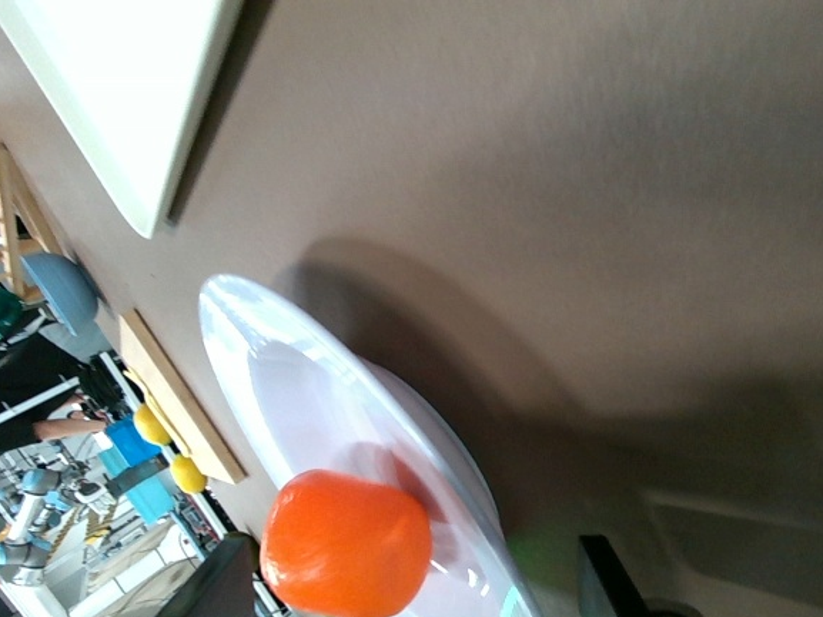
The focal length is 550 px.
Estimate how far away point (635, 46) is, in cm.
9.0
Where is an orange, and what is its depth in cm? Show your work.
Location: (345, 537)
Edges: (265, 527), (427, 568)
Size in the image = √((427 − 265)² + (568 − 527)²) = 167 px
Physical size ≈ 6.3 cm
Distance from the camera = focal length × physical size ÷ size in the image = 550 × 6.3 ÷ 167 = 20.7 cm
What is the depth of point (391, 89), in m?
0.138
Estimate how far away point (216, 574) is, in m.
0.127
